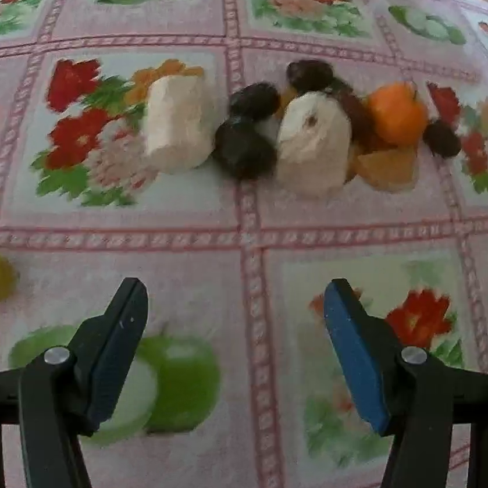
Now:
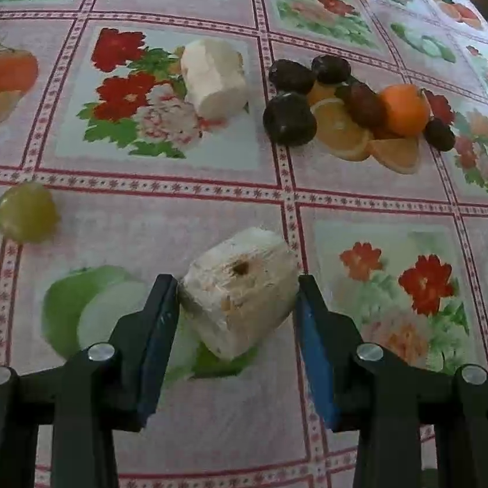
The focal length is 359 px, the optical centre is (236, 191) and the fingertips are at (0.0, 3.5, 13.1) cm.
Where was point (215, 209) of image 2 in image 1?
[167, 261]
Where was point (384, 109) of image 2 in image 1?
[371, 117]
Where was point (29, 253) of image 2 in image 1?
out of view
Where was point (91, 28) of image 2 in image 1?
[47, 62]
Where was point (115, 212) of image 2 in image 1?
[68, 270]
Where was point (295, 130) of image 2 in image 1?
[255, 163]
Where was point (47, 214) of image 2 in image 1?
[4, 278]
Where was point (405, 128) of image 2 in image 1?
[398, 136]
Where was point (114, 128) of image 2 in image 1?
[65, 177]
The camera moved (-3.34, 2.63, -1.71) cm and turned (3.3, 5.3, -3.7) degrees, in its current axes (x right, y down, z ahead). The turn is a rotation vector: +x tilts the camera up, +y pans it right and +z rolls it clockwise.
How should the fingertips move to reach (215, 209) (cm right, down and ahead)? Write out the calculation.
In image 1: (167, 261)
Lens distortion: small
Corrected for the turn = (167, 261) rotated by (-3.3, -5.3, 3.7) degrees = (125, 279)
Parallax in x = 125 - 215 = -90 px
Pixels from centre = 125 - 236 = -111 px
Depth = (focal length * move right - pixels from centre * move ahead) / parallax = (359 * (-3.34) - (-111) * (-1.71)) / (-90) = (-1199.06 - 189.81) / (-90) = -1388.87 / (-90) = 15.4 cm
Right of the camera = (x - centre x) * depth / focal length = (215 - 236) * 15.4 / 359 = -0.9 cm
Down from the camera = (y - centre y) * depth / focal length = (209 - 191) * 15.4 / 359 = 0.8 cm
From the fingertips = (right, down, depth) - fingertips = (-0.9, 0.8, 15.4) - (0.0, 3.5, 13.1) = (-0.9, -2.7, 2.3) cm
Would closing now pinch that exact spot? no
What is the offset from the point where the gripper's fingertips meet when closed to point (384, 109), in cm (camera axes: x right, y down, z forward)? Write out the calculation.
In image 1: (371, 117)
Lens distortion: too large to triangulate
Depth ≈ 19.9 cm
Right of the camera ≈ 8.9 cm
Down from the camera ≈ -4.9 cm
From the fingertips = (right, down, depth) - fingertips = (8.9, -4.9, 19.9) - (0.0, 3.5, 13.1) = (8.9, -8.4, 6.8) cm
Would closing now pinch that exact spot? no
